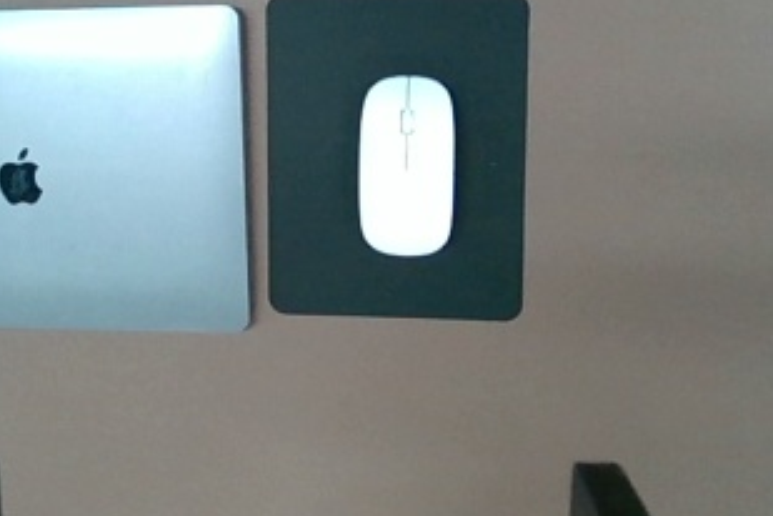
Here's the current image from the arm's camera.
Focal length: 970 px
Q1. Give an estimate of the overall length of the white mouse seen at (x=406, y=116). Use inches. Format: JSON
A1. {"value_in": 4.4}

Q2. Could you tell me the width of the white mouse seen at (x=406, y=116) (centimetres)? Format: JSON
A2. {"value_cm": 5.9}

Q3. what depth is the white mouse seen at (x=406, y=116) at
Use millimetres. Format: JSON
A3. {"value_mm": 599}

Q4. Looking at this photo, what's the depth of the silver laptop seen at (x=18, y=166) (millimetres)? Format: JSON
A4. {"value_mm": 637}

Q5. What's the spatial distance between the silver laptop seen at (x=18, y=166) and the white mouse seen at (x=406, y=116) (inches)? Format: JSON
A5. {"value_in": 10.1}

